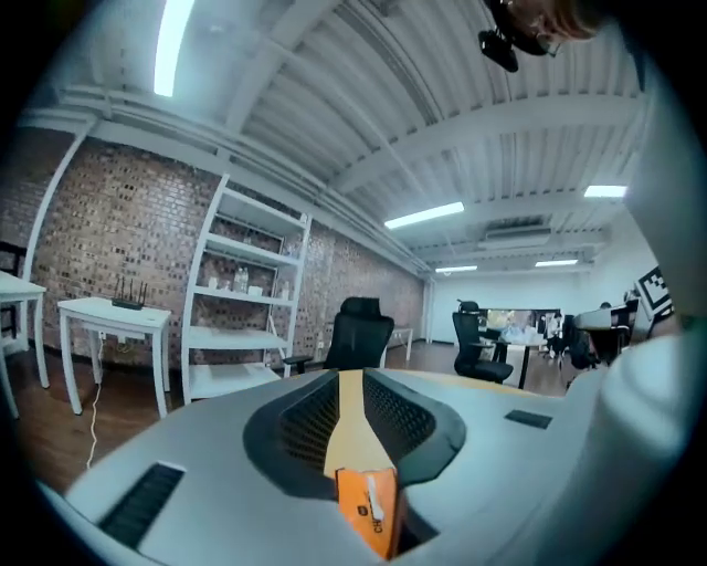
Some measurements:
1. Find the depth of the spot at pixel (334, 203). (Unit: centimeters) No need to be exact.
around 232 cm
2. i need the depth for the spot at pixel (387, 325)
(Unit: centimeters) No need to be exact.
around 111 cm
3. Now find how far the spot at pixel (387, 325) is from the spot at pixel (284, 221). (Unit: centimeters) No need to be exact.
around 137 cm
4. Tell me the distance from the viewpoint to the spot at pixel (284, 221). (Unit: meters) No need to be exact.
around 1.57 m
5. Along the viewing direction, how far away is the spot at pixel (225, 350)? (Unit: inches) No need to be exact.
around 61 in
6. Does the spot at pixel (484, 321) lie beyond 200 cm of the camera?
yes
